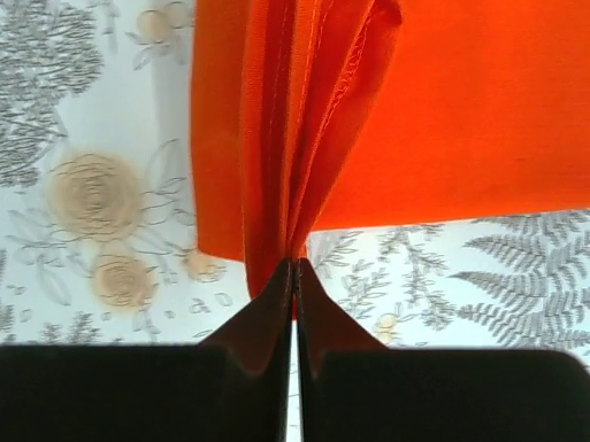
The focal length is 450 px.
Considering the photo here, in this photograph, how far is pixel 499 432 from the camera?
0.099 feet

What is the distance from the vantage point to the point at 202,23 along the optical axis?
167 mm

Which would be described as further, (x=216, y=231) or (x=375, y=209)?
(x=375, y=209)

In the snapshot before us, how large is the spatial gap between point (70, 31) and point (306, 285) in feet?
0.465

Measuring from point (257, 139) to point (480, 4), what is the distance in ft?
0.373

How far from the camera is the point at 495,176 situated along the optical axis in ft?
0.671

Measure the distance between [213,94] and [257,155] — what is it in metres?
0.038

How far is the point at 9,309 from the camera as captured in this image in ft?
0.698

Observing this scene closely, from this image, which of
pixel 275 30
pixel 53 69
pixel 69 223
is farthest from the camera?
pixel 69 223

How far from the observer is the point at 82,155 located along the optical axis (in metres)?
0.192

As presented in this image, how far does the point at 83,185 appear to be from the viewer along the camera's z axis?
0.196 m

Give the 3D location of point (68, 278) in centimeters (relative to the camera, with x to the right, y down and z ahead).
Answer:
(-10.5, 2.7, 21.0)

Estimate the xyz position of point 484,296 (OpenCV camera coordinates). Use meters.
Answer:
(0.100, 0.040, 0.237)

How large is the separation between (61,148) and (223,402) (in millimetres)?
183

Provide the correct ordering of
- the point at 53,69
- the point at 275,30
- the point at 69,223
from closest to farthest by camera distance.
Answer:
the point at 275,30, the point at 53,69, the point at 69,223

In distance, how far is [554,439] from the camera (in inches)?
1.18

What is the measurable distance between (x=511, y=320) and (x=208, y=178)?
179mm

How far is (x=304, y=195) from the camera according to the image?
0.467ft

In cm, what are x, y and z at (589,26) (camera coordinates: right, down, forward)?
(12.5, -8.3, 18.7)

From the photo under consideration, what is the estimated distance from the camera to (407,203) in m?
0.206

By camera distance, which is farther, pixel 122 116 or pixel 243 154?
pixel 122 116

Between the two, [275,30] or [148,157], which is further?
[148,157]

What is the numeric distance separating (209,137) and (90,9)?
0.069 meters
